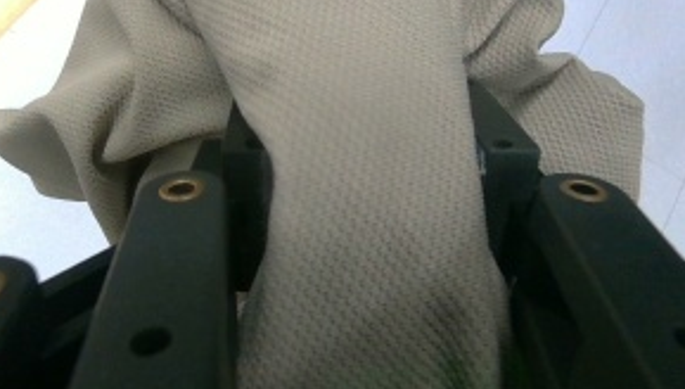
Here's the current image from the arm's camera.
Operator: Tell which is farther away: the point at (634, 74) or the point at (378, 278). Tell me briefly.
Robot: That would be the point at (634, 74).
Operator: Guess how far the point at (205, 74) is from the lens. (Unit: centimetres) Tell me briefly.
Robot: Its depth is about 10.3 cm.
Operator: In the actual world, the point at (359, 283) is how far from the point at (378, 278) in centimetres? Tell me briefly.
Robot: Around 0.3 cm, point to point.
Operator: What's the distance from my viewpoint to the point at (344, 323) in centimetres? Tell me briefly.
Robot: Around 7.9 cm.
